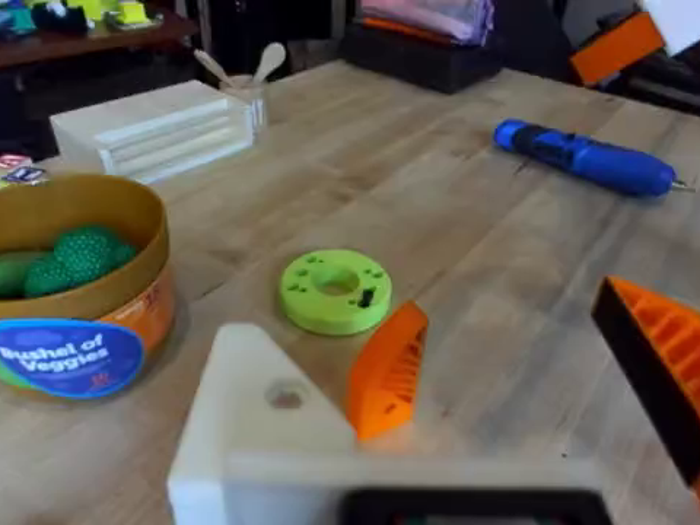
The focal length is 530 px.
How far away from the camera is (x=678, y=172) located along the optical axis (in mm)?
639

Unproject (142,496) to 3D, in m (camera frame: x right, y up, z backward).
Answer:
(-0.115, -0.129, -0.292)

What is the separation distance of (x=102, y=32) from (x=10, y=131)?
0.333m

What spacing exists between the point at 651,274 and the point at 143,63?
286.1 cm

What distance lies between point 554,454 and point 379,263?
0.697ft

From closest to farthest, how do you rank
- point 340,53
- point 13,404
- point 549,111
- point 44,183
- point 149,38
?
1. point 13,404
2. point 44,183
3. point 549,111
4. point 340,53
5. point 149,38

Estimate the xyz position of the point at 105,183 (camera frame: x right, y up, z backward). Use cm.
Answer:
(-17.1, 5.6, -37.3)

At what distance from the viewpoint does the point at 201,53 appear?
603 mm

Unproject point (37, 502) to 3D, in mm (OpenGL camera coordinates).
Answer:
(-170, -130, -288)

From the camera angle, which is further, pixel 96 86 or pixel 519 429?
pixel 96 86

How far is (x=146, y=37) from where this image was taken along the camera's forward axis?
4.334ft

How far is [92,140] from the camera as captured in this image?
20.95 inches

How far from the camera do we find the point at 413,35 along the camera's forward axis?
2.738 feet

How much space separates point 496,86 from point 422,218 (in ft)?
1.409

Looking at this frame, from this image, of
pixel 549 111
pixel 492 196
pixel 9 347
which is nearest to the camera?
pixel 9 347

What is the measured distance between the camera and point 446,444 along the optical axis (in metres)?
0.328

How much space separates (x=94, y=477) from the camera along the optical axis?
0.986 feet

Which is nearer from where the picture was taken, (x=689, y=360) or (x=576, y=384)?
(x=689, y=360)

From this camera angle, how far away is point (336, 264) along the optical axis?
17.17 inches

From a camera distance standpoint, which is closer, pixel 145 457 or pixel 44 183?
pixel 145 457

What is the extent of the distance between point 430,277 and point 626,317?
0.307 m

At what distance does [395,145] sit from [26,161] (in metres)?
0.407

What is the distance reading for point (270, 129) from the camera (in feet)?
2.275
